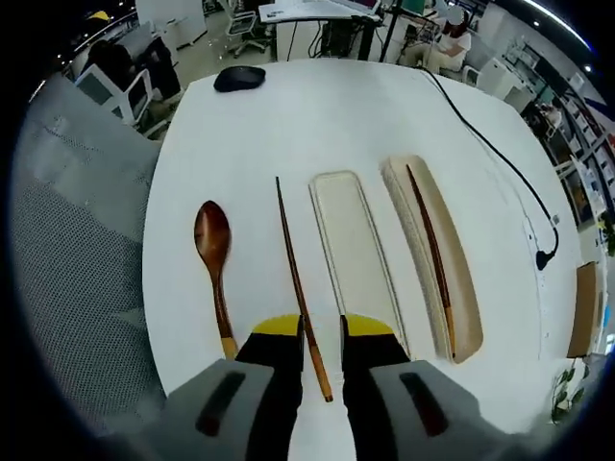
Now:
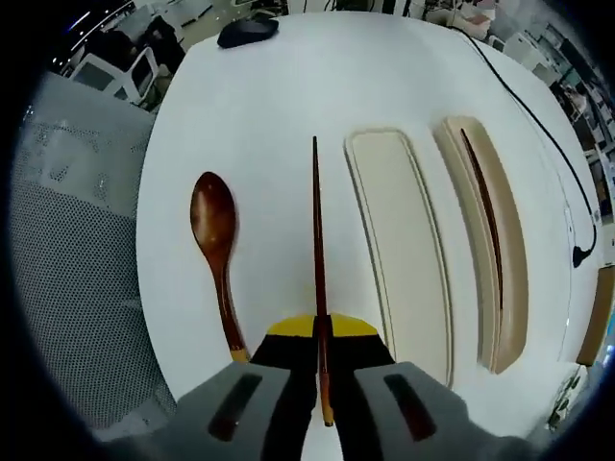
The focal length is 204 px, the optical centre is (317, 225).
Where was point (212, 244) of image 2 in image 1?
[212, 253]
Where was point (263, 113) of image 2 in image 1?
[250, 158]
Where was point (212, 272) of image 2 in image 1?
[211, 277]
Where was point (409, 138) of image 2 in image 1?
[359, 178]
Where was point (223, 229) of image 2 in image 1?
[220, 240]
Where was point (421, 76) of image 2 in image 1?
[378, 122]
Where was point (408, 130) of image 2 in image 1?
[360, 170]
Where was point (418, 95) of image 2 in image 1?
[373, 140]
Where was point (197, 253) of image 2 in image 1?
[197, 262]
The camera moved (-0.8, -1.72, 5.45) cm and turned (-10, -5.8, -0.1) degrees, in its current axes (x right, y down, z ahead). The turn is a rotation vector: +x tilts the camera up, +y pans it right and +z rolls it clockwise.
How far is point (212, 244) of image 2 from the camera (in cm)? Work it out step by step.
In image 1: (212, 253)
Lens distortion: too large to triangulate
Depth ≈ 12.9 cm
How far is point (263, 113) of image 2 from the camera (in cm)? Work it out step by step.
In image 1: (250, 158)
Lens distortion: too large to triangulate
Depth ≈ 16.3 cm
